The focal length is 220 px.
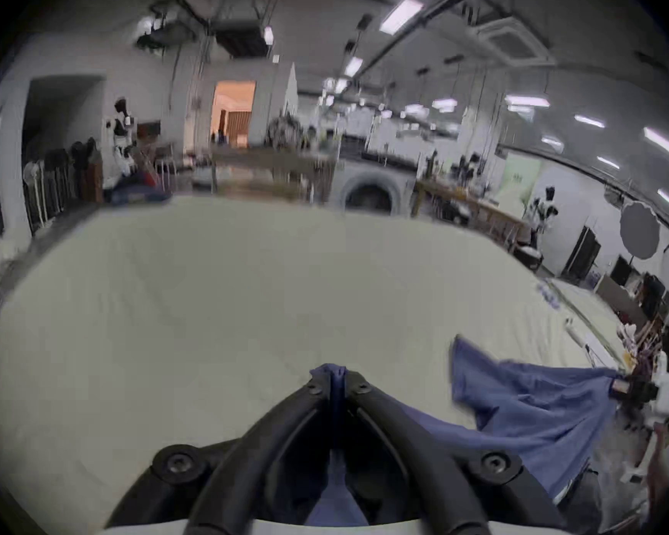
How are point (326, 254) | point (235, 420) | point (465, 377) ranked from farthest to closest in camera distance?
point (326, 254) → point (465, 377) → point (235, 420)

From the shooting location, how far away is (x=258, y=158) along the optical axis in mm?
1279

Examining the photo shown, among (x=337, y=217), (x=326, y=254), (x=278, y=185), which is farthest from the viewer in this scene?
(x=278, y=185)

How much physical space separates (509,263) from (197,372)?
4.450 ft

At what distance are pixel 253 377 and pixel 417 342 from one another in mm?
284

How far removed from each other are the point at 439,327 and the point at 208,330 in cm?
43.1

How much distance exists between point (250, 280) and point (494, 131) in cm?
806.2

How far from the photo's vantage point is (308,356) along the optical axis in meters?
0.299

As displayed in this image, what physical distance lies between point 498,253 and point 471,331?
90.8cm

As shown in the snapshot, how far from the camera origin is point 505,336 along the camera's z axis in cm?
42.1

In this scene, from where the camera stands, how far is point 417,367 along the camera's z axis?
1.047 feet

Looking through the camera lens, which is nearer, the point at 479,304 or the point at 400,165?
the point at 479,304

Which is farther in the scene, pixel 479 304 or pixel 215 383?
pixel 479 304

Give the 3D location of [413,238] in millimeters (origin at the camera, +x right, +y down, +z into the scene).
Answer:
(320, -120, 853)

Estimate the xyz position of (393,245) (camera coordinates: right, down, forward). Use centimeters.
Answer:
(20.4, -7.9, 74.2)

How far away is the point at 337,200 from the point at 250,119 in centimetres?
529.9

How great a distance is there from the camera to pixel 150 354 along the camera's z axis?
221mm

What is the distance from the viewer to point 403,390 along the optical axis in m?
0.280

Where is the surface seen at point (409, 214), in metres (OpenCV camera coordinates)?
(0.608, -0.437, 1.688)

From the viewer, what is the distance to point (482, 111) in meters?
4.500

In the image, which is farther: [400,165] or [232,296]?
[400,165]

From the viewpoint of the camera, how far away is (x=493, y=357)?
35.7 centimetres

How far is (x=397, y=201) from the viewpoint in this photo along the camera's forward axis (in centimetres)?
152.8
